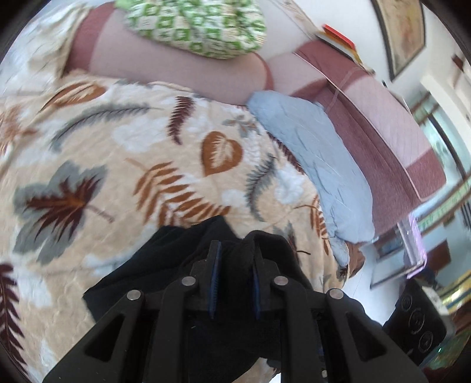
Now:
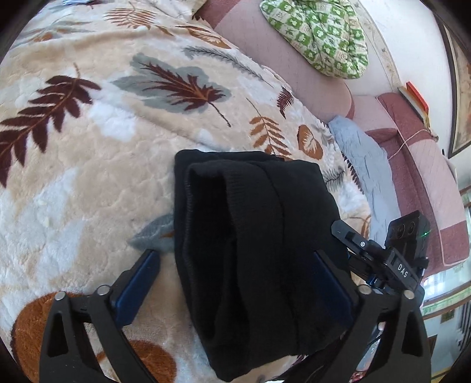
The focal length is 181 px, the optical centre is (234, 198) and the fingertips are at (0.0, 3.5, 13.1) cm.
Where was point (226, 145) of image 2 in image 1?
[112, 258]
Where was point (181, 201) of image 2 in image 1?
[102, 325]
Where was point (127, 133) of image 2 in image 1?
[47, 297]
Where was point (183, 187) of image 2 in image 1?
[101, 314]
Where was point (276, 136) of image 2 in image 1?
[171, 182]
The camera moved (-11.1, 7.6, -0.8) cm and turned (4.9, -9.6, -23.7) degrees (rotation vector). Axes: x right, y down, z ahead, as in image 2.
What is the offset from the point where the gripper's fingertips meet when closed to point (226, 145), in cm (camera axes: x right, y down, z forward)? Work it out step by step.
Same point in image 1: (112, 258)
Lens distortion: too large to triangulate
Estimated depth ≈ 17.7 cm
Right of the camera ≈ -0.9 cm
Down from the camera ≈ -5.3 cm
From the fingertips = (right, down, depth) - fingertips = (-0.9, -5.3, 17.7) - (0.0, 3.5, 13.1) = (-0.9, -8.8, 4.6) cm
Between the fingers? no
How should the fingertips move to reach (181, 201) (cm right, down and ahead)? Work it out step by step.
Same point in image 1: (102, 325)
Lens distortion: too large to triangulate
Estimated depth ≈ 12.2 cm
Right of the camera = (x - centre x) · depth / focal length = (181 - 234) · 12.2 / 181 = -3.6 cm
Down from the camera = (y - centre y) · depth / focal length = (201 - 198) · 12.2 / 181 = 0.2 cm
From the fingertips = (right, down, depth) - fingertips = (-3.6, 0.2, 12.2) - (0.0, 3.5, 13.1) = (-3.6, -3.3, -0.9) cm
Between the fingers? no
